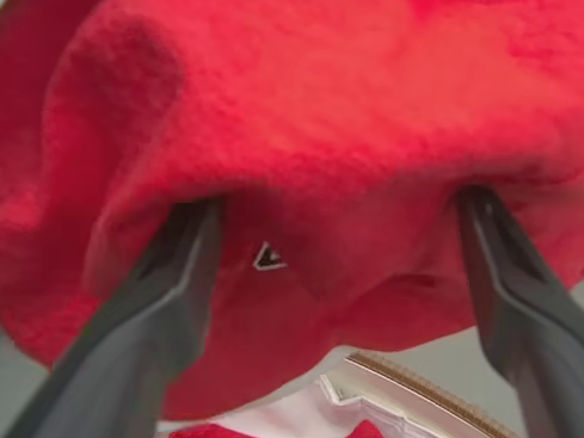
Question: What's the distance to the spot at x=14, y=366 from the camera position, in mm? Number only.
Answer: 636

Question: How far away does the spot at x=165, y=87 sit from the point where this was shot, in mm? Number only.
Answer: 100

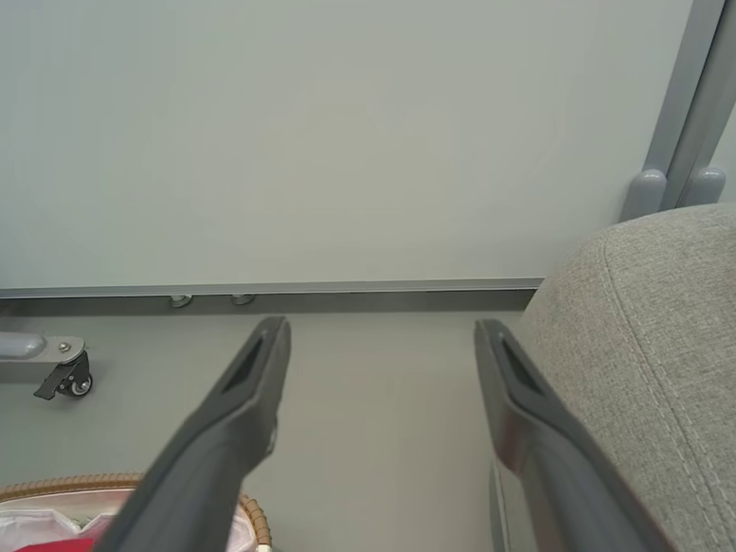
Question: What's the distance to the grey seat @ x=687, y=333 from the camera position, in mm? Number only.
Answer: 212

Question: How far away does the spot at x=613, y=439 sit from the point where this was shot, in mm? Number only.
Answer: 207

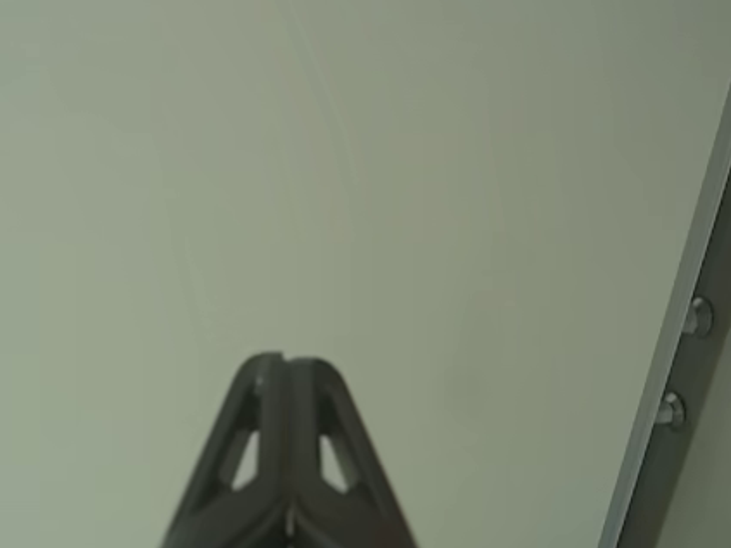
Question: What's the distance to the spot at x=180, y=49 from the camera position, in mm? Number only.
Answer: 585

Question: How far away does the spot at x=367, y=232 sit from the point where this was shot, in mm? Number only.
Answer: 675

